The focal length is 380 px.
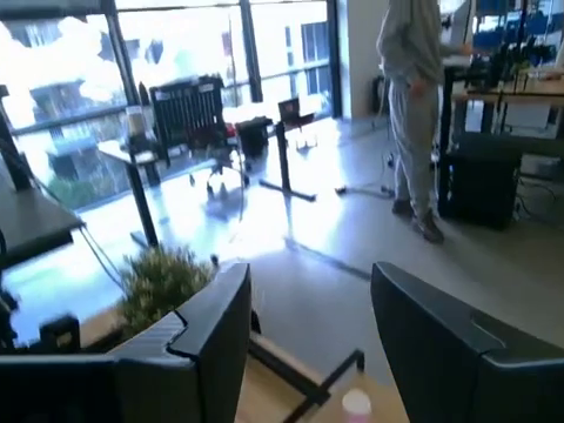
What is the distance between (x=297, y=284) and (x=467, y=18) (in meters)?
2.523

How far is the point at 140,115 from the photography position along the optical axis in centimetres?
264.2

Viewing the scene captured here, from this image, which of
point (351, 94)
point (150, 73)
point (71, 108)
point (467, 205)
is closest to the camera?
point (467, 205)

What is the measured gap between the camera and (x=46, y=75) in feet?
10.536

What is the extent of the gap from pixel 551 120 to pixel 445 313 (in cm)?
338.3

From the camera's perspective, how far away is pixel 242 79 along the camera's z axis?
450.3cm

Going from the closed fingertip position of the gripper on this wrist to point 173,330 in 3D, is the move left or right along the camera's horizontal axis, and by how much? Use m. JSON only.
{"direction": "left", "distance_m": 0.029}

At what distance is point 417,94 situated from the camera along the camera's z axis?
2.262m

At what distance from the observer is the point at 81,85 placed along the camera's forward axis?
340.1 centimetres

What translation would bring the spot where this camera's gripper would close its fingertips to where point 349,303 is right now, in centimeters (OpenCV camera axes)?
(36.8, 49.8, 202.5)

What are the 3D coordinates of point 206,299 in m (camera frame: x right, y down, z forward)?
(-0.016, 0.018, 0.080)

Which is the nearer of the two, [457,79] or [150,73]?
[457,79]

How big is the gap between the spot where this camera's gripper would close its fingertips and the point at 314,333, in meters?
1.941

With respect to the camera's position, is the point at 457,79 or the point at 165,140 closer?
the point at 165,140

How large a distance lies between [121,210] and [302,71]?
2.965m

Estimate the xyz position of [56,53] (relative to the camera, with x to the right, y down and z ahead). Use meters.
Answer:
(-1.915, -1.344, 3.216)

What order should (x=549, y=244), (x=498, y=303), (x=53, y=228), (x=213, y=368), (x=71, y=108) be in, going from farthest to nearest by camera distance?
(x=71, y=108) > (x=549, y=244) > (x=498, y=303) > (x=53, y=228) > (x=213, y=368)

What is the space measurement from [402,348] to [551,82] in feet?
10.248

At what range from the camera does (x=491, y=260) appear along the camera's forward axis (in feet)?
7.818

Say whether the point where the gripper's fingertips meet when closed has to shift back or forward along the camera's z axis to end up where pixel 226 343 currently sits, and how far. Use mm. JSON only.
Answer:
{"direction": "back", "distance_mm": 37}

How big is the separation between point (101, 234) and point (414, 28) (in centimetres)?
272.7

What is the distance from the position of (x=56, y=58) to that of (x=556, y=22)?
13.092 ft

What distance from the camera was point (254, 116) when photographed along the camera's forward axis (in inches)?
116.49

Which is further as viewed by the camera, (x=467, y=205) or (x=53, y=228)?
(x=467, y=205)

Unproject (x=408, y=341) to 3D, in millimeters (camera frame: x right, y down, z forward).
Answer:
(28, 29, 84)

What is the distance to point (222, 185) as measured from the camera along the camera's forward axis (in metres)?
3.864

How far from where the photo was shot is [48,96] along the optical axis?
3.253 meters
